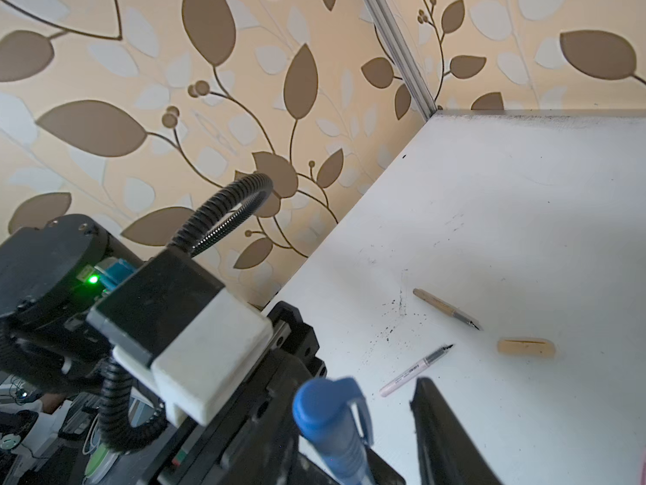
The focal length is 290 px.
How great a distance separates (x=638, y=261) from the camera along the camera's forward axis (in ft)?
0.940

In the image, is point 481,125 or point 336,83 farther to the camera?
point 336,83

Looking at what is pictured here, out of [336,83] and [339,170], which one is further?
[339,170]

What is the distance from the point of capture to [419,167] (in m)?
0.662

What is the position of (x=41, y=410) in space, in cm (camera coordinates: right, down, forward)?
(-99.9, 55.9, 119.9)

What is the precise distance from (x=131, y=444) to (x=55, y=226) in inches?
4.61

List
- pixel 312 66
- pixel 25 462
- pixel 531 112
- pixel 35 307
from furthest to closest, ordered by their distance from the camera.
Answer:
pixel 25 462
pixel 312 66
pixel 531 112
pixel 35 307

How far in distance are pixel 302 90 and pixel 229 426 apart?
0.691 m

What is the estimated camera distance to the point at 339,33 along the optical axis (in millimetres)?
675

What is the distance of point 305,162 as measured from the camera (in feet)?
2.468

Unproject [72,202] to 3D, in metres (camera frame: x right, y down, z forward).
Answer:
(-0.479, -0.074, 0.622)

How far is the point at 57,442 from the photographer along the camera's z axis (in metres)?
1.105

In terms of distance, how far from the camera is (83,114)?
57.9cm

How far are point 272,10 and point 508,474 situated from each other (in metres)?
0.814

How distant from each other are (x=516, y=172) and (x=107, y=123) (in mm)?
762

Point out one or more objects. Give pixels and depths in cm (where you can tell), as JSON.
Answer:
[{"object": "tan cap", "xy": [526, 348], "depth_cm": 31.4}, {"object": "whitish-pink pen", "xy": [416, 369]}, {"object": "tan pen", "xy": [445, 309], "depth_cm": 41.0}]

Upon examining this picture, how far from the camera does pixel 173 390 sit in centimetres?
9.1

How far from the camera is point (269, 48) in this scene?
63.8 cm
